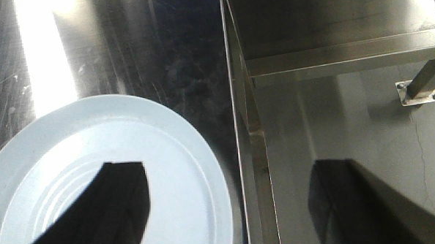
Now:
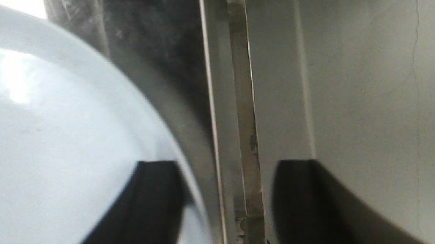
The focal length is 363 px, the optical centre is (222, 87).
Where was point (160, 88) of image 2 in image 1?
[211, 137]
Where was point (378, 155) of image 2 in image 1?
out of view
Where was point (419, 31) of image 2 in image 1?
[425, 159]
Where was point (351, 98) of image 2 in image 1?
hidden
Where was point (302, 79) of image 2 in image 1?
hidden
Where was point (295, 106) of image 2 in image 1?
hidden
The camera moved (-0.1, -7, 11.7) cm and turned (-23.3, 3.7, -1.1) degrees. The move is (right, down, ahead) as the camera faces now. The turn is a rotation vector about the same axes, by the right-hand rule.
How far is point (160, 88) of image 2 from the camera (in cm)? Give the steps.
Same point in image 1: (211, 137)
Lens distortion: small
Corrected for the turn = (211, 137) rotated by (23.3, -3.7, 1.1) degrees = (187, -14)
Shift in y = -14 - 88 = -102 px
Pixels from centre = -14 - 87 = -101 px
Depth = (focal length * move down - pixels from centre * move ahead) / shift = (363 * (-7) - (-101) * 11.7) / (-102) = (-2541 - (-1181.7)) / (-102) = -1359.3 / (-102) = 13.3 cm
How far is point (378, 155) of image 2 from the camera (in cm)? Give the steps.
Same point in image 1: out of view, so can't triangulate
Estimated depth ≈ 88.2 cm
